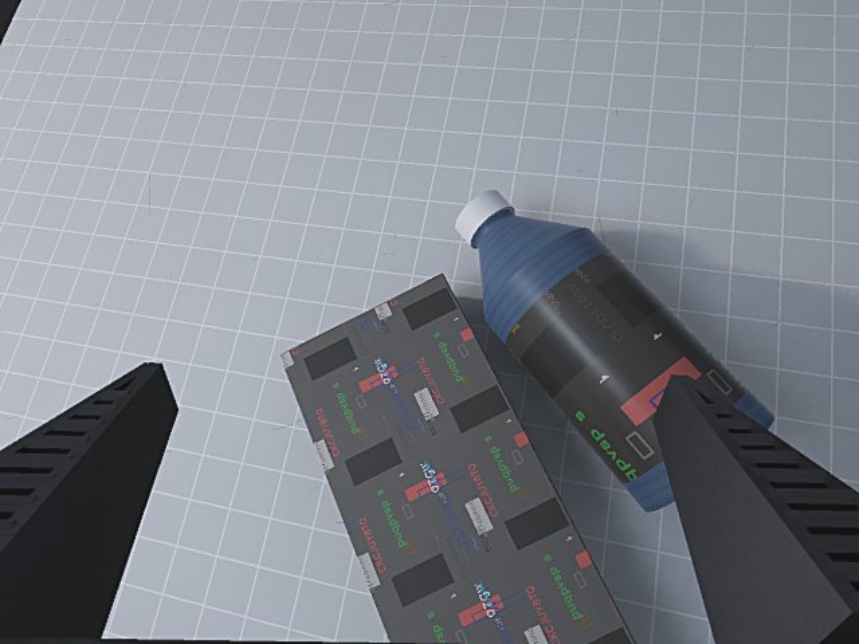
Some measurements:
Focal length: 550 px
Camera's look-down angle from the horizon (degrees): 71
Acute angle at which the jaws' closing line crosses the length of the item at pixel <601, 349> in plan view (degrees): 52
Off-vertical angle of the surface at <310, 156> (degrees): 90
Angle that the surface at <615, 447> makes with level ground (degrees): 59
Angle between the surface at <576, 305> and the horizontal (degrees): 8
